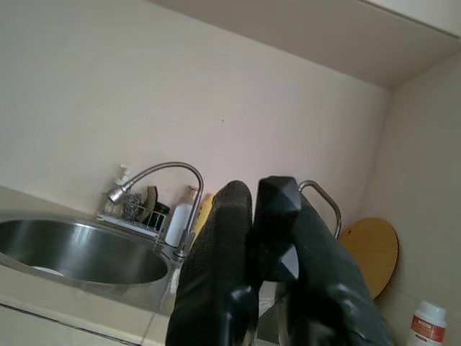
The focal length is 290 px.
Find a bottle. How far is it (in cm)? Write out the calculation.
Pixel: (180, 218)
Edges: (170, 245), (191, 186)
Apparent size = √((191 - 170)² + (245 - 186)²) = 63 px
True size ≈ 18.7 cm
Depth = focal length × true size / apparent size = 290 × 18.7 / 63 = 86.1 cm
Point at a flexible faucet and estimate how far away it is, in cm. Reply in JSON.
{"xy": [116, 194], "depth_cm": 68.7}
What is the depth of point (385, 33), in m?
0.826
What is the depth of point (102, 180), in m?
0.923
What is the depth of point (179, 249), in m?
0.821
